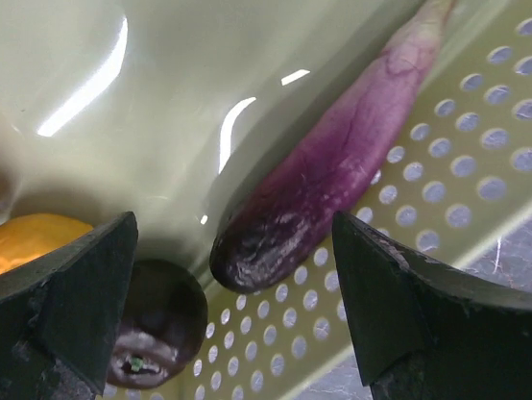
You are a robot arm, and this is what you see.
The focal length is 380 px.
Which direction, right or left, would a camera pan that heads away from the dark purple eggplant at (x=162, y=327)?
Right.

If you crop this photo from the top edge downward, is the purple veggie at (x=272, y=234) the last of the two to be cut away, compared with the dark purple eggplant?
No.

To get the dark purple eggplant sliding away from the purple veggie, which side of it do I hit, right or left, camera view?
Right.

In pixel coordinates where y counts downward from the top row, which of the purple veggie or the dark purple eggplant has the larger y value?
The dark purple eggplant.

